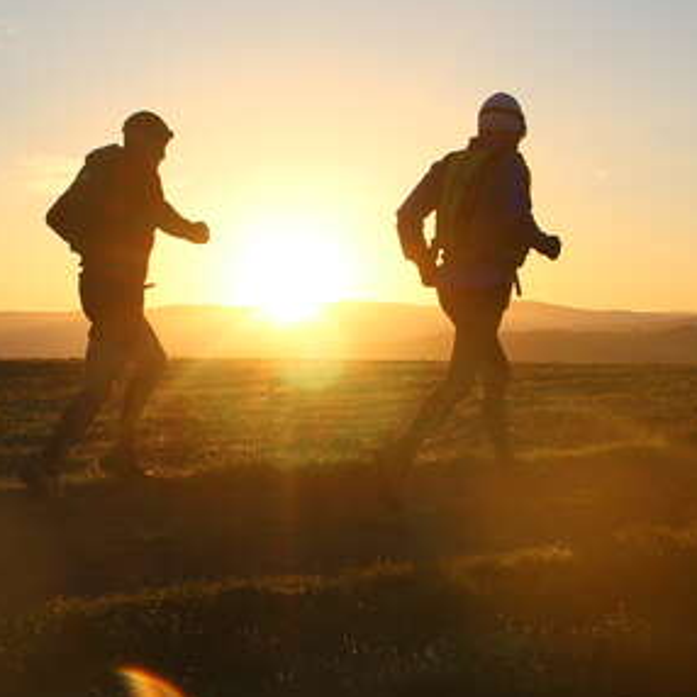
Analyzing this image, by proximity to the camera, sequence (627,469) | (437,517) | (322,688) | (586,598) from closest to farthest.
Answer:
(322,688)
(586,598)
(437,517)
(627,469)

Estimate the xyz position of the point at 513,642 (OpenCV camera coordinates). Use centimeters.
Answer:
(74, 133, 630)

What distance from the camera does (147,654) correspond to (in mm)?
6382

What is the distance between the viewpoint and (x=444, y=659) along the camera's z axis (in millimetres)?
6109

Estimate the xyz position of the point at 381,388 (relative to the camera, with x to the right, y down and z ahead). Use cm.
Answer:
(58, 72, 2477)

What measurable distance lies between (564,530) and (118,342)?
382 centimetres

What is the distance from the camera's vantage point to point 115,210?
10.8 metres

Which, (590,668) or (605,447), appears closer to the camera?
(590,668)

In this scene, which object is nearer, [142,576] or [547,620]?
[547,620]

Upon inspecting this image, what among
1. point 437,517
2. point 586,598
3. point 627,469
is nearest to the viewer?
point 586,598

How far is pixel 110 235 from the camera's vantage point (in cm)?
1081

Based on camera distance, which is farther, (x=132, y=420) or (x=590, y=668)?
(x=132, y=420)

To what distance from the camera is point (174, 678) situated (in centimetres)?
616

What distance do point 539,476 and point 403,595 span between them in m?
4.43

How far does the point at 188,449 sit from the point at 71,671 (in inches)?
291

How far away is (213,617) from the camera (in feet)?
22.4

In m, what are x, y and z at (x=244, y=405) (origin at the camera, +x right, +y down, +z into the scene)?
(-1.56, 0.86, 20.65)

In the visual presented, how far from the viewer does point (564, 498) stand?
10.6m

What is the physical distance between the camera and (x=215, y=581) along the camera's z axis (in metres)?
7.78

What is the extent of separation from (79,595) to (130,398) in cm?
375

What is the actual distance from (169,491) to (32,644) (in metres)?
4.30

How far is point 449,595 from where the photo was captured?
7.20 meters

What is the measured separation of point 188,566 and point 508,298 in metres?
3.79
